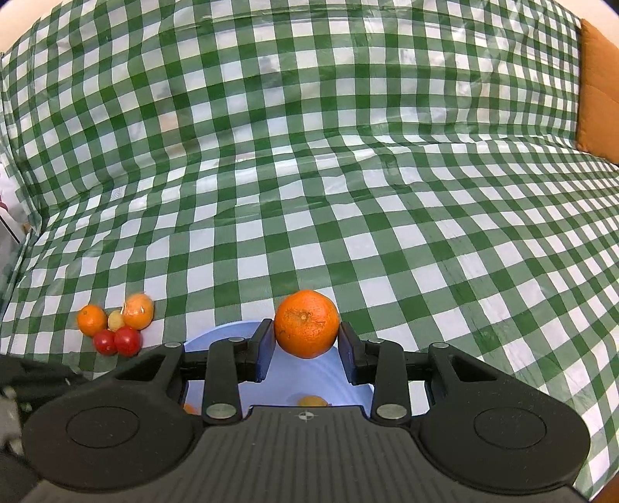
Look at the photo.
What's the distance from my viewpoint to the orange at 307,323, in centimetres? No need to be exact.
13
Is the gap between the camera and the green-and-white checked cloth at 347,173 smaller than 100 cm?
Yes.
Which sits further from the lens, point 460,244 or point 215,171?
point 215,171
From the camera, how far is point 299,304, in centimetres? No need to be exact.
14
